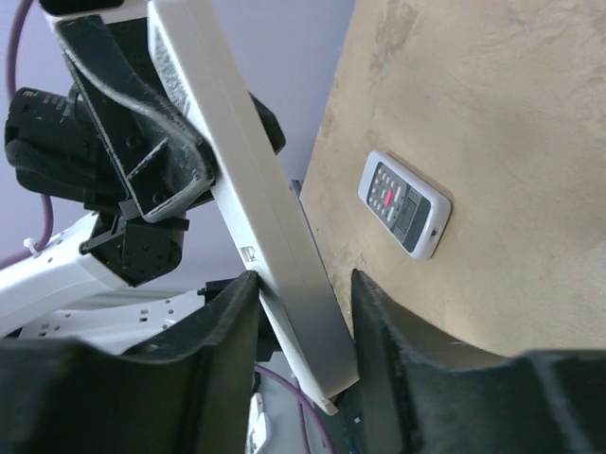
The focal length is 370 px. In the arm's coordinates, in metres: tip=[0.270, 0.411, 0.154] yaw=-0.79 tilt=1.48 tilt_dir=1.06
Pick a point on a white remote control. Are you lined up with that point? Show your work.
White remote control: at (407, 205)
Where the gripper would land if it went straight down: (563, 301)
Error right in the picture ≈ -0.096 m
Error up in the picture ≈ 0.098 m
Picture right, in the arm's axes = (cos(yaw), sin(yaw)) = (cos(-0.79), sin(-0.79)) = (0.704, -0.710)
Picture up, in the arm's axes = (-sin(yaw), cos(yaw)) = (0.710, 0.704)
Move = error right × picture right + error up × picture up = -0.096 × (0.704, -0.710) + 0.098 × (0.710, 0.704) = (0.002, 0.137) m
Goal = tip + move = (0.270, 0.411) + (0.002, 0.137) = (0.272, 0.548) m
Length of the move = √(0.002² + 0.137²) = 0.137 m
Lined up (within 0.02 m)? 0.137 ≥ 0.02, so no
